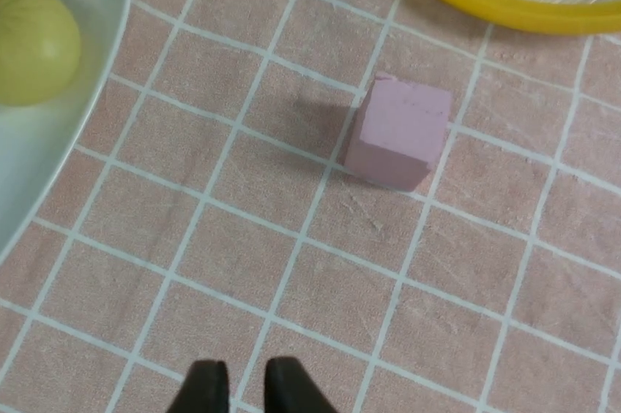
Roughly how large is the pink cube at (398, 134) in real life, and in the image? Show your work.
Real span ≈ 4.7 cm
Opposite edges: (385, 185), (413, 83)
Apparent span = √((413 − 385)² + (185 − 83)²) = 106 px
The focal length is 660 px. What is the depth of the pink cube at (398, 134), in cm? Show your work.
Depth = focal length × real span / apparent span = 660 × 4.7 / 106 = 29.3 cm
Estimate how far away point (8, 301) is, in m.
0.292
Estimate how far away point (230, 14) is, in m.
0.335
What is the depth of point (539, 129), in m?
0.318
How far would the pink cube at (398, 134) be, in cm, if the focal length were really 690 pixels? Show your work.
Depth = focal length × real span / apparent span = 690 × 4.7 / 106 = 30.6 cm
